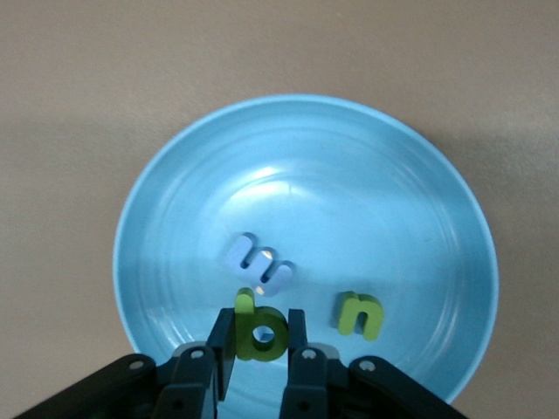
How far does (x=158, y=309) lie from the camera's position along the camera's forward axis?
0.202 metres

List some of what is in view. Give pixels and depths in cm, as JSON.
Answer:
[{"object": "blue plate", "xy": [175, 175], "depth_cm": 18.4}, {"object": "green letter", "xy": [258, 329], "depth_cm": 16.4}]

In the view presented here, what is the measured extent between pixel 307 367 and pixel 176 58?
0.559ft

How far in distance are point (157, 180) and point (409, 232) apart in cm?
13.8

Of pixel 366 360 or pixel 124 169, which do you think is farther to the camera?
pixel 124 169

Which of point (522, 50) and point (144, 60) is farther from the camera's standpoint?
point (144, 60)

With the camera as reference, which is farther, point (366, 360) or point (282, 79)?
point (282, 79)

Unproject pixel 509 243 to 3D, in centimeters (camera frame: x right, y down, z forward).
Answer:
(12.3, 1.6, 18.1)

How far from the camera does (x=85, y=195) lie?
0.689ft

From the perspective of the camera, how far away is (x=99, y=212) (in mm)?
211

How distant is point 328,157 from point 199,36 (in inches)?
3.82

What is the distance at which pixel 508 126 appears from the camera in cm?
17.1

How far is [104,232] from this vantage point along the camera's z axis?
21.3 centimetres

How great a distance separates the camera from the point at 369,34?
0.172m

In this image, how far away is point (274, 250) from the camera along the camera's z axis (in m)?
0.195

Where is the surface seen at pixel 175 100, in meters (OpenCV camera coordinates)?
(-0.060, -0.064, 0.192)

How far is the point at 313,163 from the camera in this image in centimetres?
18.2

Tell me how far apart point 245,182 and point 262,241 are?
0.116 feet
